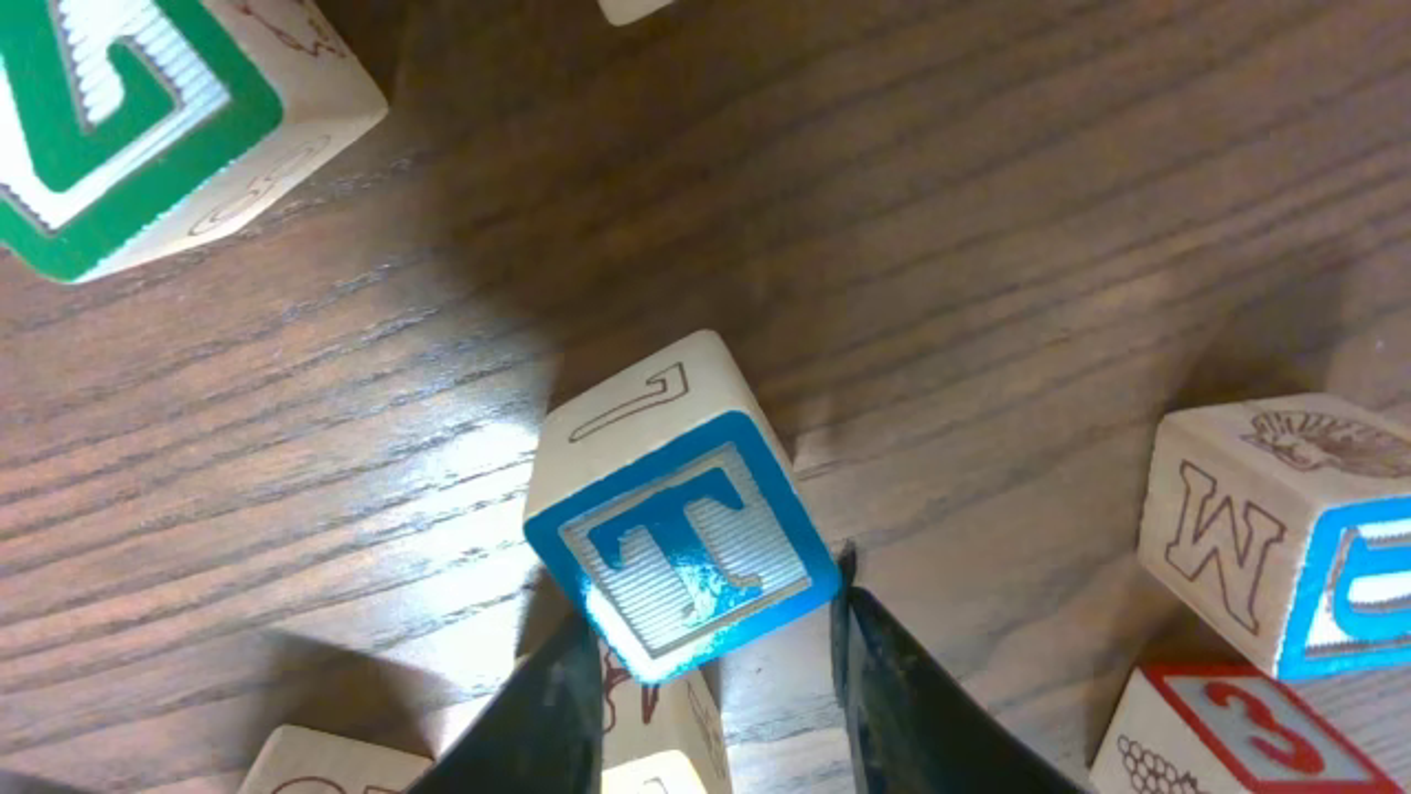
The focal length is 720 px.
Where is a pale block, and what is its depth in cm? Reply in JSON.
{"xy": [1275, 517], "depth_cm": 9.8}
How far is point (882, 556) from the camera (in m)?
0.125
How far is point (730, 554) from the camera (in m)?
0.084
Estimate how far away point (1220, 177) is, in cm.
10.6
